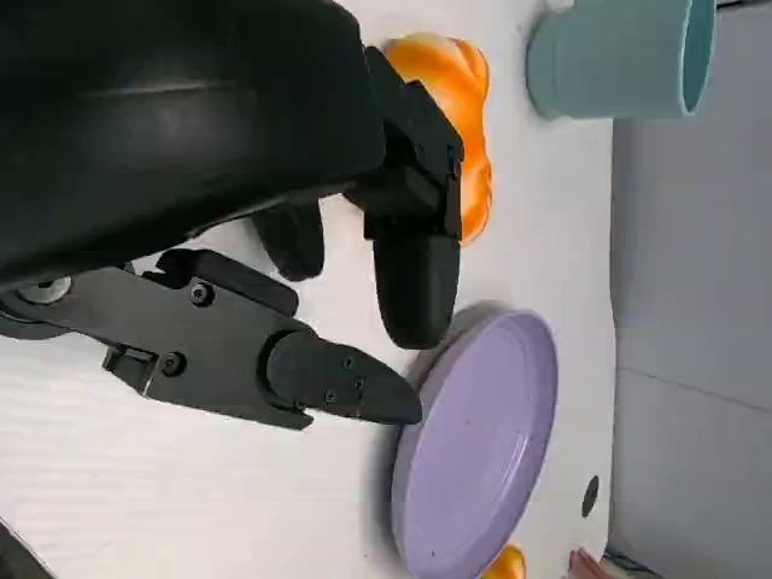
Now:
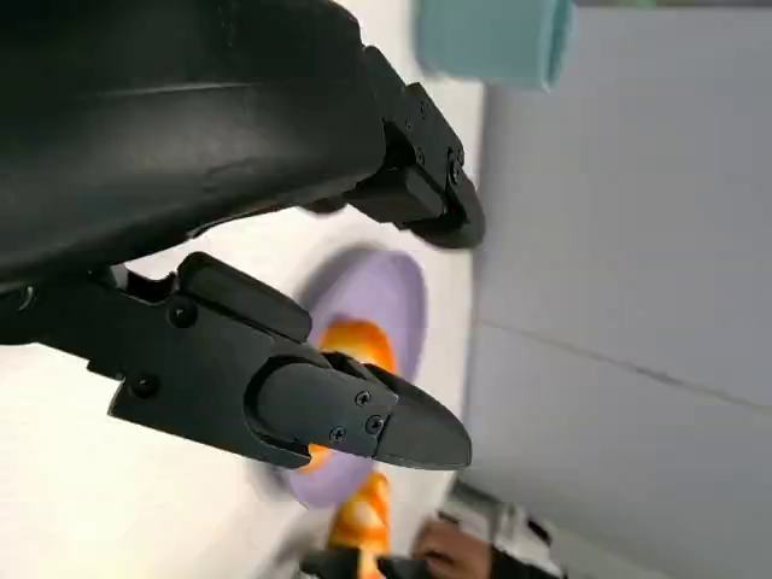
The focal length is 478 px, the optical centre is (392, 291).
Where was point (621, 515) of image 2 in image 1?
out of view
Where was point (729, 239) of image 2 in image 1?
out of view
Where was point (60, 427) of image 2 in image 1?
[191, 519]
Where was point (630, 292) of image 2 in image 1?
out of view
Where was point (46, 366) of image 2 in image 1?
[179, 462]
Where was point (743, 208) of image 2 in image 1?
out of view
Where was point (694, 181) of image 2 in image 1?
out of view
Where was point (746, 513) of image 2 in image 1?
out of view
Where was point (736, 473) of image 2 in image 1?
out of view
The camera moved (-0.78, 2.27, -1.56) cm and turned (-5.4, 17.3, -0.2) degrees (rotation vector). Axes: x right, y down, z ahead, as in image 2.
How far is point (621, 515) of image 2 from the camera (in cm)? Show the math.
In image 1: out of view, so can't triangulate
Estimated depth ≈ 68.5 cm
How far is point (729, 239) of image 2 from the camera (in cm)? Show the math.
In image 1: out of view, so can't triangulate
Estimated depth ≈ 43.0 cm
